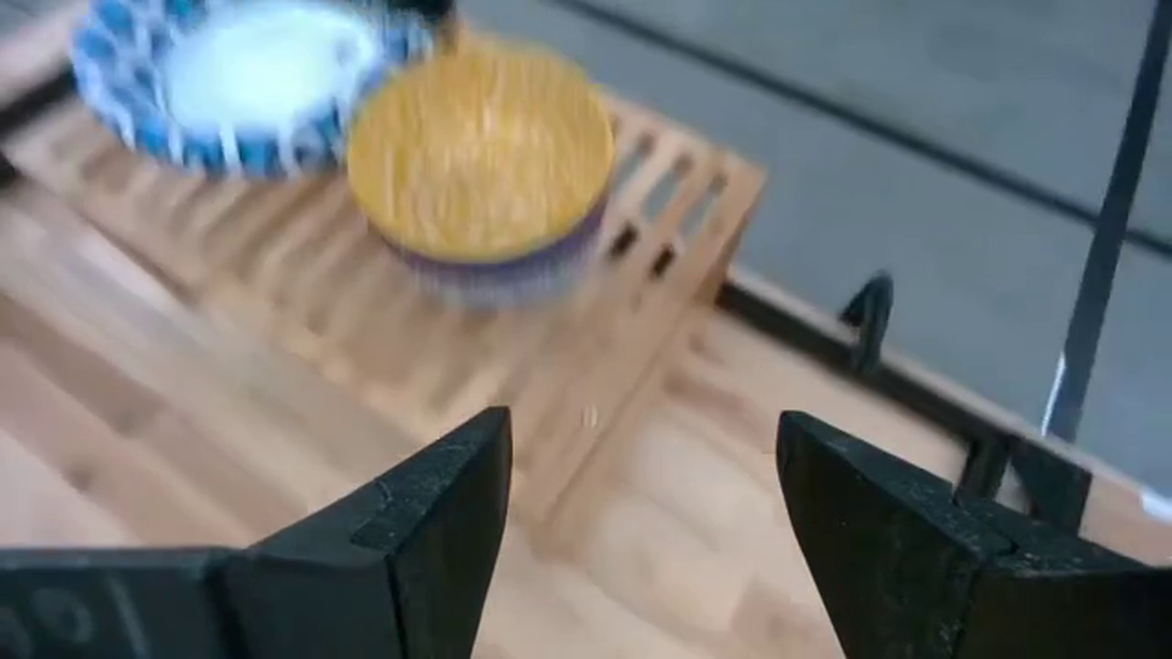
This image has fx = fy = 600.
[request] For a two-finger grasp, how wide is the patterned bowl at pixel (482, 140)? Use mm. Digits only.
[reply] 114
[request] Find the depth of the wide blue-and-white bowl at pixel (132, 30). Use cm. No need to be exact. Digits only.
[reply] 34
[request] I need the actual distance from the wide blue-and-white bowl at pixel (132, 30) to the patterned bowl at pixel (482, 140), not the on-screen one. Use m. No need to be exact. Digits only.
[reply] 0.24
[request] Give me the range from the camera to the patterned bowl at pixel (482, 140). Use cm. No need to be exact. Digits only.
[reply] 28
